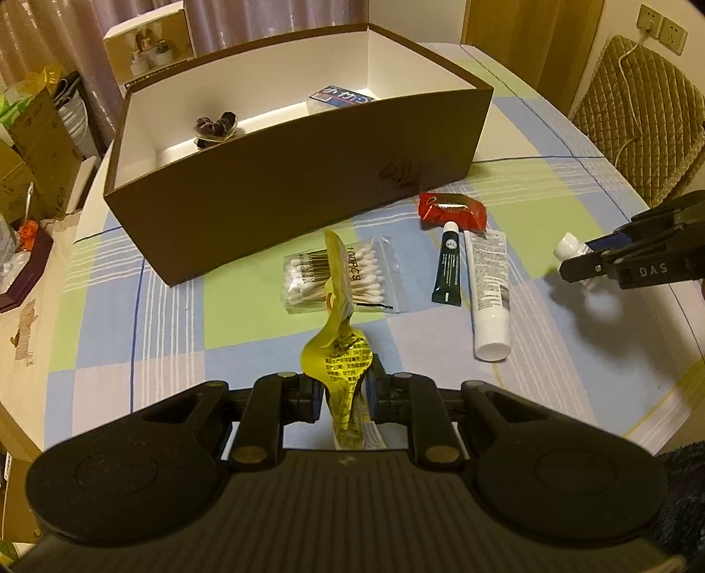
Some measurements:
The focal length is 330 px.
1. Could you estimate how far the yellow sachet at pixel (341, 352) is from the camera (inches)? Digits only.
5
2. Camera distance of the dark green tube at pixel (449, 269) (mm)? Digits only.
266
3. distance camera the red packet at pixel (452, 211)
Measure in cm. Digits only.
29
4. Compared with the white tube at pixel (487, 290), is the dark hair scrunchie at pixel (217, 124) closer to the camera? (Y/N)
N
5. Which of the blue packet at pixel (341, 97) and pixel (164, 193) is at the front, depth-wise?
pixel (164, 193)
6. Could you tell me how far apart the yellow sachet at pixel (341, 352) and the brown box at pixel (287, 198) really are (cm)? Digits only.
17
